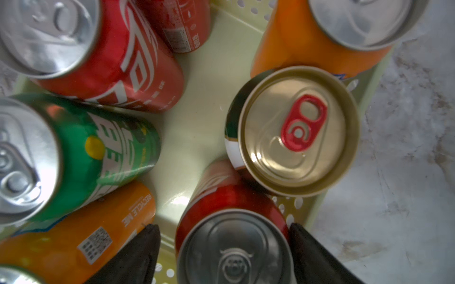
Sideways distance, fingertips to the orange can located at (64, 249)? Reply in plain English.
The side offset from the fingertips to the orange can located at (64, 249) works out to 8.8cm left.
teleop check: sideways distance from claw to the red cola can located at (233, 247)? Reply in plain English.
Compared with the fingertips, the red cola can located at (233, 247) sits off to the side by 0.4cm right.
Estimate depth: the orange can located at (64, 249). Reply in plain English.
Looking through the camera, the orange can located at (64, 249) is about 8.7cm away.
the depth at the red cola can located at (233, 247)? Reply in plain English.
The distance from the camera to the red cola can located at (233, 247) comes out to 7.5cm.
